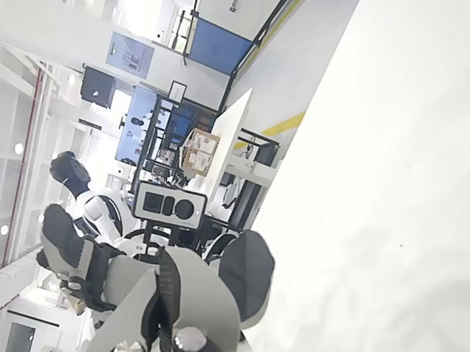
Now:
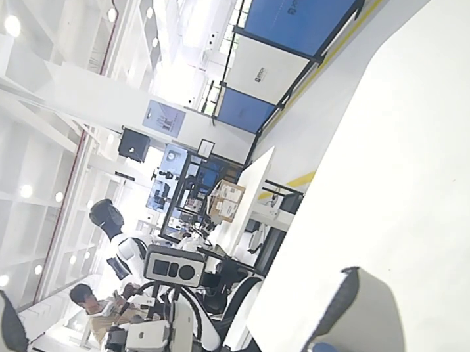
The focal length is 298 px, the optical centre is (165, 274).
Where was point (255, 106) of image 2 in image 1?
[229, 41]
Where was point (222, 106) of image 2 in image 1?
[194, 41]
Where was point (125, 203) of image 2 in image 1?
[93, 155]
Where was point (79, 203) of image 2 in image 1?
[42, 155]
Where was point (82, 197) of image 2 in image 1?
[45, 149]
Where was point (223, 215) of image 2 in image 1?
[196, 169]
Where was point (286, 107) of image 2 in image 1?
[263, 43]
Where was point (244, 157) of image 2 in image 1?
[218, 103]
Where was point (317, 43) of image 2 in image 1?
out of view
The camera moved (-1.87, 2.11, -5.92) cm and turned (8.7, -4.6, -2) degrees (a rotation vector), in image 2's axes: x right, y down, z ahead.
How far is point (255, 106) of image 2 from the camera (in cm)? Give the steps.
Match in image 1: (229, 41)
Lens distortion: small
Corrected for the turn = (229, 41) rotated by (-8.7, 4.6, 2) degrees = (254, 105)
Disparity in x = 254 - 255 = -1 px, too small to triangulate
Depth ~ 464.9 cm
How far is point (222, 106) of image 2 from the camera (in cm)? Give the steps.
Match in image 1: (194, 41)
Lens distortion: small
Corrected for the turn = (194, 41) rotated by (-8.7, 4.6, 2) degrees = (221, 106)
Disparity in x = 221 - 222 = -1 px, too small to triangulate
Depth ~ 498.1 cm
